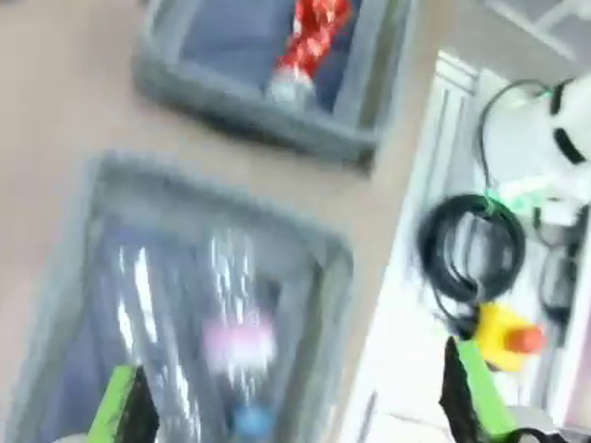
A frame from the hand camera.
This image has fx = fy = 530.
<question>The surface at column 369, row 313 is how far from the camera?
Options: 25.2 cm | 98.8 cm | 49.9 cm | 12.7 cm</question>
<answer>49.9 cm</answer>
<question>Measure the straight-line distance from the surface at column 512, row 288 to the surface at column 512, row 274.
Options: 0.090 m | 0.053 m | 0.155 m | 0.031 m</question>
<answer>0.031 m</answer>
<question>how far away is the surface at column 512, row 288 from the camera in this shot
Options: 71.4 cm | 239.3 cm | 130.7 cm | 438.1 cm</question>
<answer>71.4 cm</answer>
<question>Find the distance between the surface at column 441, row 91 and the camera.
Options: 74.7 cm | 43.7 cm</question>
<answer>74.7 cm</answer>
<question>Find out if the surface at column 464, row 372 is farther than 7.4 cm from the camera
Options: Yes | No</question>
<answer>Yes</answer>
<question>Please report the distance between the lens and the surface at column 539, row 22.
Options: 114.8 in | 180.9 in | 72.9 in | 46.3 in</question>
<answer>72.9 in</answer>
